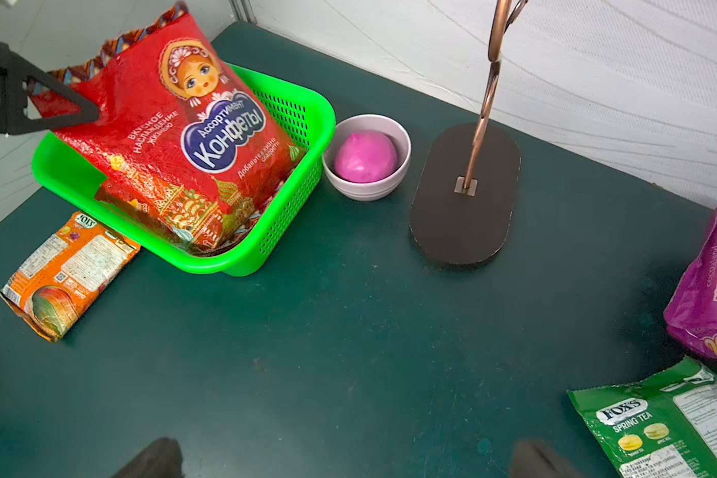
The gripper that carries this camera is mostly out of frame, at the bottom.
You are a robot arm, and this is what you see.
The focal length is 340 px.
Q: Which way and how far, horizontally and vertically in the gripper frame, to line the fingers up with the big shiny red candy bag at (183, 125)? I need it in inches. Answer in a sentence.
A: Aligning the claw with the big shiny red candy bag at (183, 125) in the gripper frame takes 7.3 inches to the left and 1.8 inches up.
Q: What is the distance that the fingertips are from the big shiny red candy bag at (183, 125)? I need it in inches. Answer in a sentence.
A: The gap from the gripper tips to the big shiny red candy bag at (183, 125) is around 16.2 inches.
